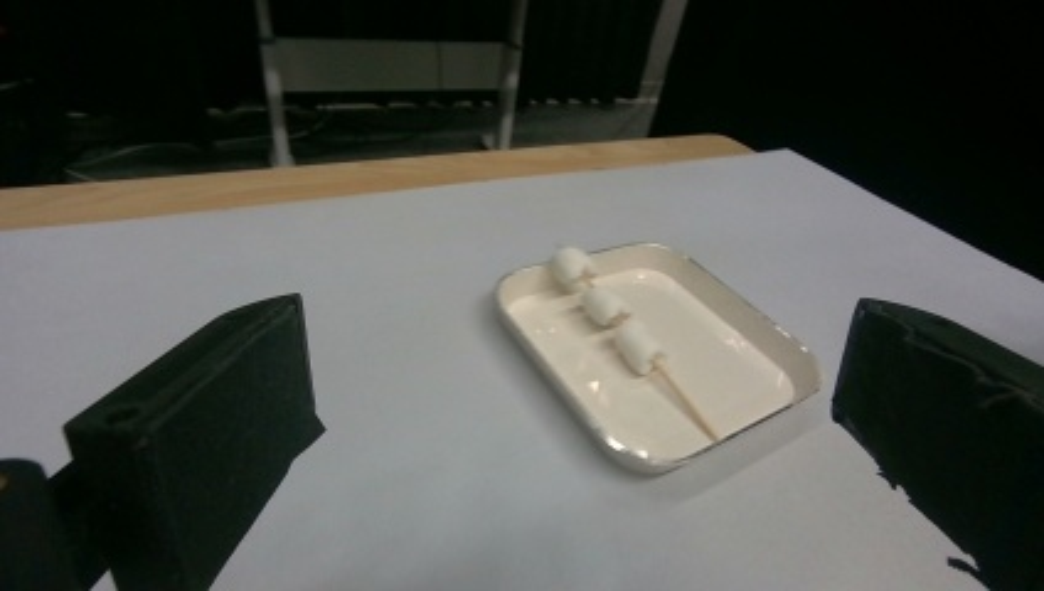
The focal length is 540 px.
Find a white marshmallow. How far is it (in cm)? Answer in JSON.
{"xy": [638, 348], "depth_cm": 29.6}
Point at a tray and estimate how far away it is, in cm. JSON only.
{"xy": [744, 370], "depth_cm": 31.2}
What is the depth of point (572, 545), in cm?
21.6
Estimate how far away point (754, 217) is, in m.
0.47
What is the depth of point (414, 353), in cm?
28.8
